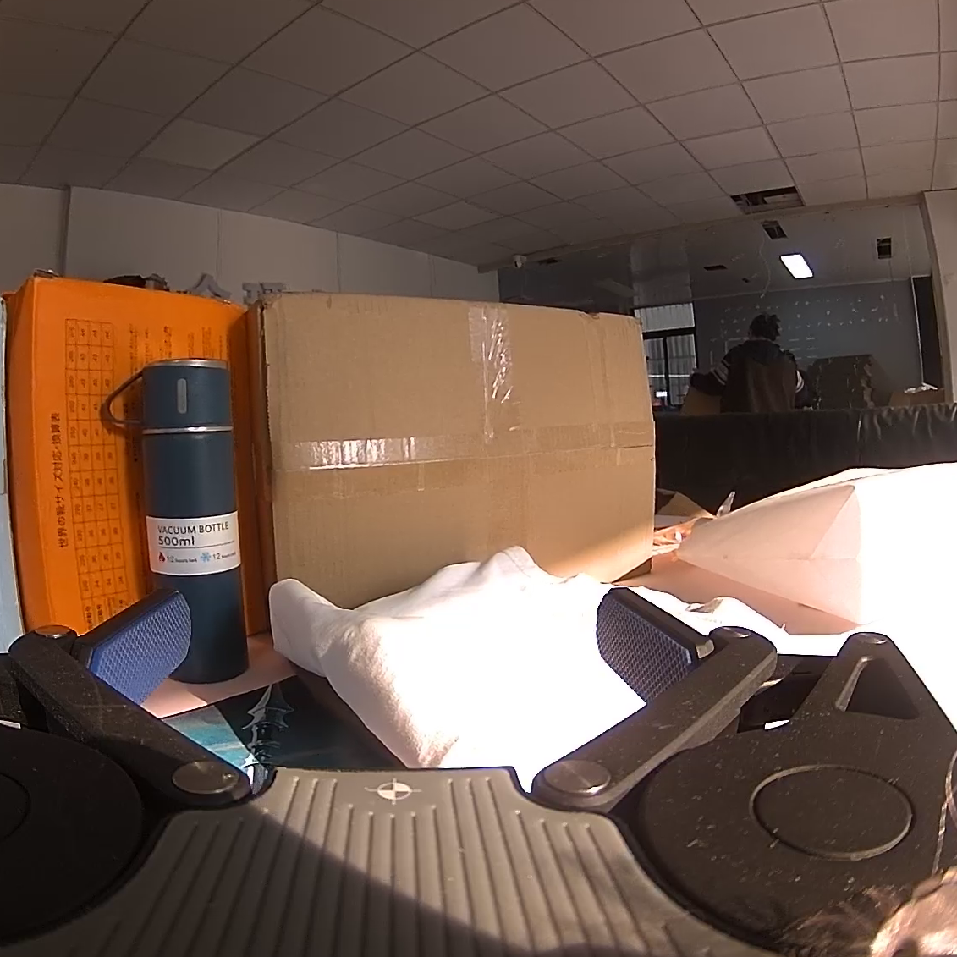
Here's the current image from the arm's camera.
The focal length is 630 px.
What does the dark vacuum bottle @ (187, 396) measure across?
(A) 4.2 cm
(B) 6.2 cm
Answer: B
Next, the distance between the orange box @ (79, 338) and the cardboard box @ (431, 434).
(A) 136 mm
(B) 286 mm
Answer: B
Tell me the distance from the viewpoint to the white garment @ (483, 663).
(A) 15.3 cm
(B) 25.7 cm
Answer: B
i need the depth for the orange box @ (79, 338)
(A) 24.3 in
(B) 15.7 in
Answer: B
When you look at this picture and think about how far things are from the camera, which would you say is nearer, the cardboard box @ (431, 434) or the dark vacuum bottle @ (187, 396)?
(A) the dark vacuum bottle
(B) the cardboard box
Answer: A
